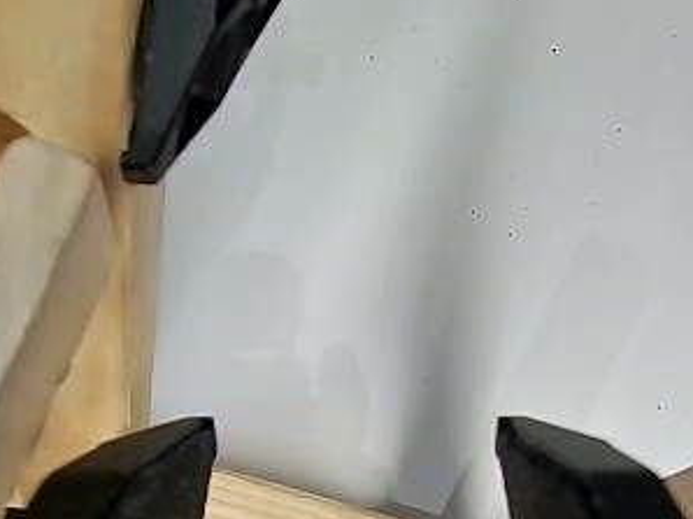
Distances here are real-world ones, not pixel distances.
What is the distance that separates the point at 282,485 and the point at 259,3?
14.3cm

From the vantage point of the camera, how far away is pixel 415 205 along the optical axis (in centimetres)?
29.3

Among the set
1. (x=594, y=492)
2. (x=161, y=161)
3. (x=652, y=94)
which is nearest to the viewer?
(x=594, y=492)

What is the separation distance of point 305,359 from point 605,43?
0.824ft

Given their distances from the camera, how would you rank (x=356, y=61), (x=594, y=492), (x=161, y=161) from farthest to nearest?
(x=356, y=61)
(x=161, y=161)
(x=594, y=492)

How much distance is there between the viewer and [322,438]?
23.4 cm

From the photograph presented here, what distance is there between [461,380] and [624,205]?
137 mm

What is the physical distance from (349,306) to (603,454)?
0.603 ft

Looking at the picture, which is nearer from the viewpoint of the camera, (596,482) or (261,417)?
(596,482)

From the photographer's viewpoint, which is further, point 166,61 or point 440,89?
point 440,89

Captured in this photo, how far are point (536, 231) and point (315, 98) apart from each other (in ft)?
0.35

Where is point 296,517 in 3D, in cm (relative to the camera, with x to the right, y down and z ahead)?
(-1.5, 7.5, 19.7)

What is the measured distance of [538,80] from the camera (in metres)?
0.35

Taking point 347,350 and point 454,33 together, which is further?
point 454,33

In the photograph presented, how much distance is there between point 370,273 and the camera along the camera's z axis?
272 mm

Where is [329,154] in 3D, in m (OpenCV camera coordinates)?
(-0.007, -0.039, 0.288)

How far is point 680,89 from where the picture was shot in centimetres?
39.5

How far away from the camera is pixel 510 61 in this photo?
352 mm

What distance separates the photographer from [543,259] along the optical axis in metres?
0.31

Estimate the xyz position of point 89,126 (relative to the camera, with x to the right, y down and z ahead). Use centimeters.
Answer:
(-3.1, -1.5, 9.3)

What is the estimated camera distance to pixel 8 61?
3.44 inches

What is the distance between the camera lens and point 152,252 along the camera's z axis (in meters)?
0.13

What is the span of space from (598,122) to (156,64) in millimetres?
310
